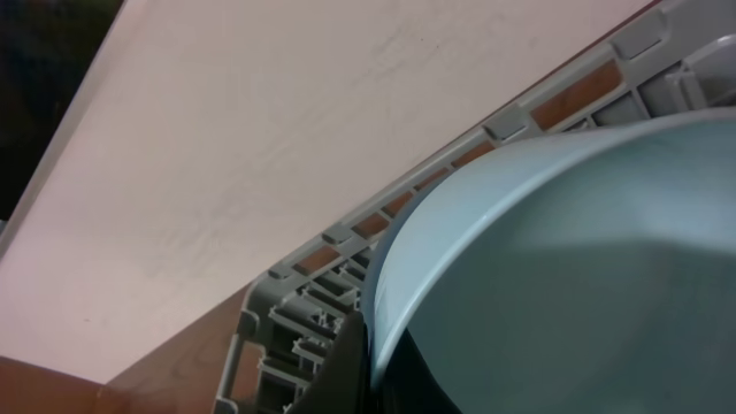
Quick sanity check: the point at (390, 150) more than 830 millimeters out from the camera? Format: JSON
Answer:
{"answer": false}
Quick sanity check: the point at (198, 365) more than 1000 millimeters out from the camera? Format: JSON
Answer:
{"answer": false}
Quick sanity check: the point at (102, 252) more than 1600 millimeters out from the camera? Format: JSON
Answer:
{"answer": false}
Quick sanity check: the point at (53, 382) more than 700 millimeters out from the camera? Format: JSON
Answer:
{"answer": true}
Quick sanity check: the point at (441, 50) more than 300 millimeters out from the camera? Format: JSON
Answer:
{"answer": true}
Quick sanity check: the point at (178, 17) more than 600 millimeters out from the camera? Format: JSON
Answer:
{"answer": false}
